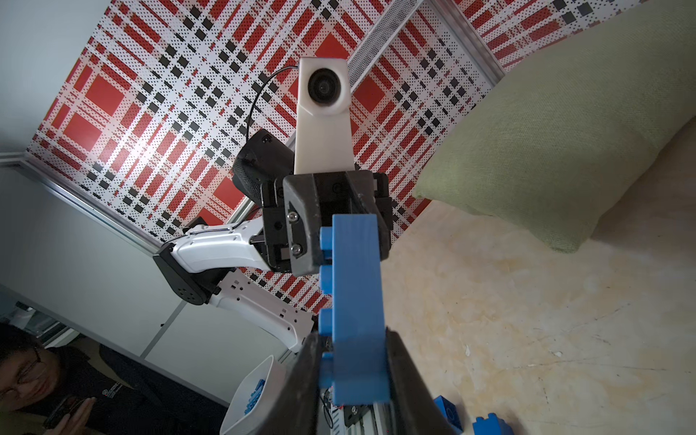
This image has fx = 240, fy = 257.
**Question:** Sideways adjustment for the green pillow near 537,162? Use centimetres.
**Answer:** 24.2 right

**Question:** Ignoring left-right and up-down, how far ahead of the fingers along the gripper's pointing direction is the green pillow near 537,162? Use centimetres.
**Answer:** 25.2

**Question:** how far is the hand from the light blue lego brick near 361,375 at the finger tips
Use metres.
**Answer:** 0.011

